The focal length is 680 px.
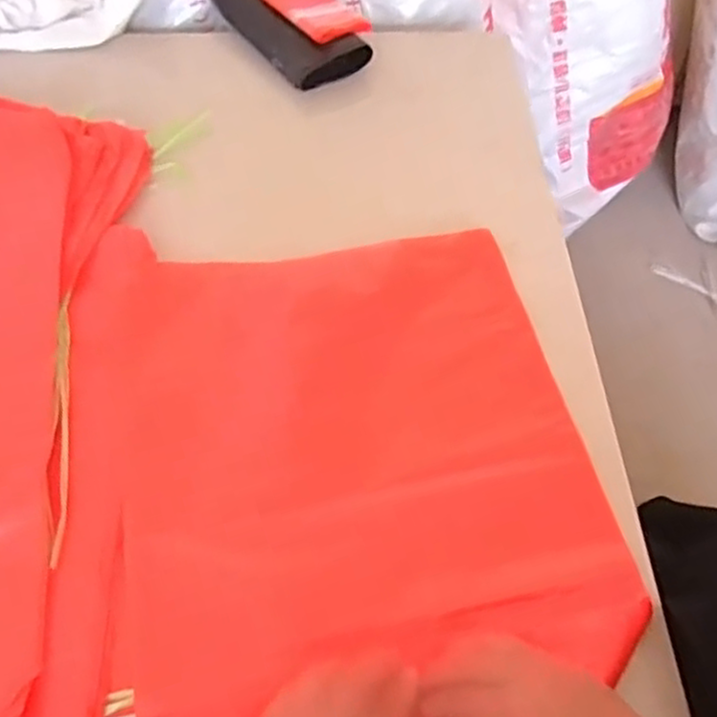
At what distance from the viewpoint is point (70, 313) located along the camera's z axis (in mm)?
567

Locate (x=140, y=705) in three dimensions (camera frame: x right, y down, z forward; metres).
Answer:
(-0.140, 0.223, 0.430)

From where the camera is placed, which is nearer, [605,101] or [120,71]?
[120,71]

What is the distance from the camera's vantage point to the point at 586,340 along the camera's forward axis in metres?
0.604

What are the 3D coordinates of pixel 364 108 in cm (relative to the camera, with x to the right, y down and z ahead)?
(0.6, -26.5, 73.1)

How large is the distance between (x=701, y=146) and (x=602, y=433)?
803 millimetres

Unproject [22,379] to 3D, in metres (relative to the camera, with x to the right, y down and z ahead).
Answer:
(-0.280, 0.017, 0.555)

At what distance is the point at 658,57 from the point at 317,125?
1.886 ft

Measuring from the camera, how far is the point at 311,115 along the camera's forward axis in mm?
738

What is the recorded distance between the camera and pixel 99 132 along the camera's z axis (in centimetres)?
67.4

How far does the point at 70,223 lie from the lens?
0.600 m

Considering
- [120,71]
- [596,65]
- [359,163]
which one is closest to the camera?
[359,163]

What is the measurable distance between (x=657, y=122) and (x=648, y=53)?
15.7 cm

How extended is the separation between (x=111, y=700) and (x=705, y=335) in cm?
106.8

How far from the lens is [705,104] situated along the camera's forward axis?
1095 mm

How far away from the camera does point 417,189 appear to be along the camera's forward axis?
67.2 centimetres

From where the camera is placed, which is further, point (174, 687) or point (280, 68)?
point (280, 68)

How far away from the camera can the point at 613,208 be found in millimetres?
1223

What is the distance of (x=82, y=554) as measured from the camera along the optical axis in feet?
1.551

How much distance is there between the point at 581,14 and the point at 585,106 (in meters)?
0.135

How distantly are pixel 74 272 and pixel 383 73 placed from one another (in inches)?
15.53

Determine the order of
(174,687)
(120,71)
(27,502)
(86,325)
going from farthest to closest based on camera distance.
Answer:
(120,71) → (86,325) → (27,502) → (174,687)

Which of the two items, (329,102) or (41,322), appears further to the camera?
(329,102)
